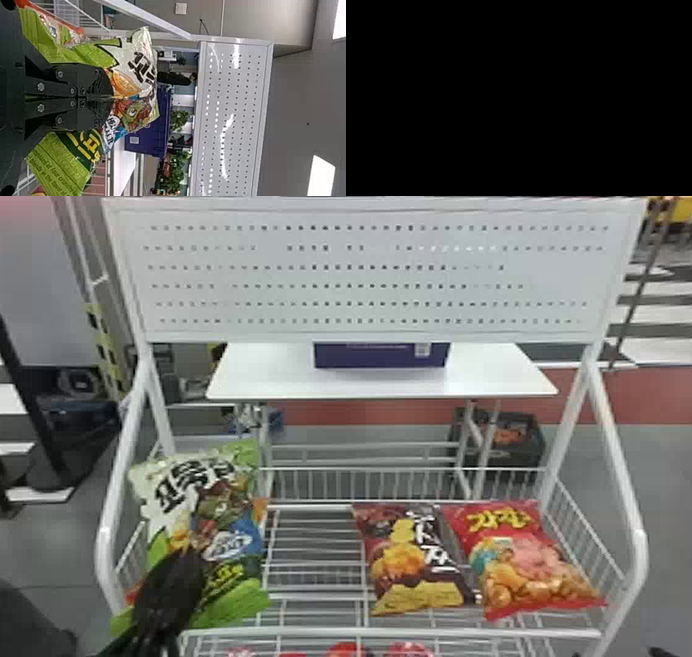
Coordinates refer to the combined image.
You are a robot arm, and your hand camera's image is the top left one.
[request] How far back from the lens is the point at <225, 16>? (in feet)
[reply] Around 6.6 ft.
[request] what is distance of the point at <280, 172> to the camera
(in feet)
[reply] Around 7.5 ft.
[request] Find the distance between the point at <281, 88> and the camera. (in feet)
[reply] Around 8.2 ft.
[request] What's the range from the camera to the point at <219, 66>? (in feet)
[reply] Around 1.5 ft.
[request] The point at <164, 174>: more than 16 ft from the lens or not? (Y/N)
[reply] Y.
[request] What's the distance to the point at <191, 22> from the camera position? (in feet)
[reply] Around 6.7 ft.
[request] The point at <303, 141> — depth? (in feet)
[reply] Around 6.4 ft.
